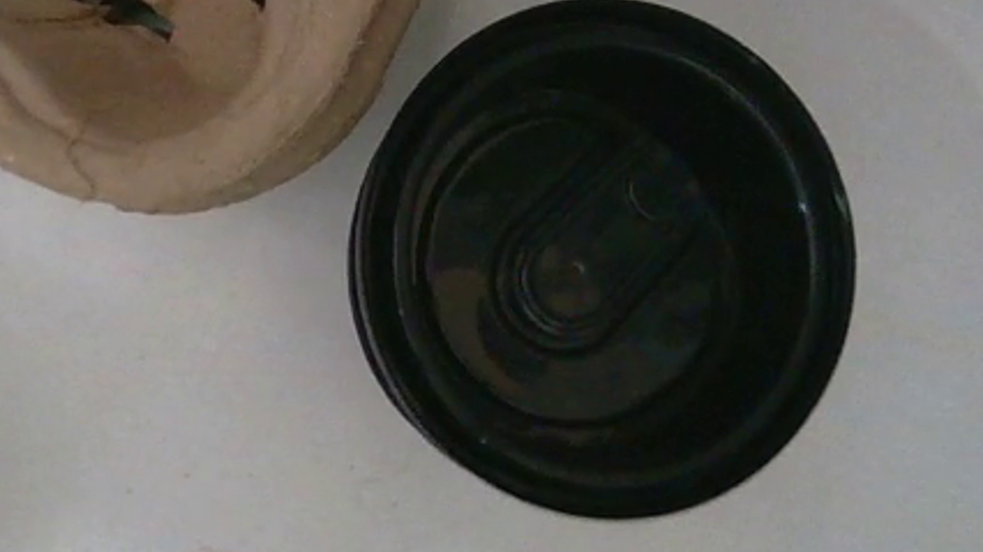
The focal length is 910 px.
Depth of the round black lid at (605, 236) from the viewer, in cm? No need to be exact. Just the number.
17
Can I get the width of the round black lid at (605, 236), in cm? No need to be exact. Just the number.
9
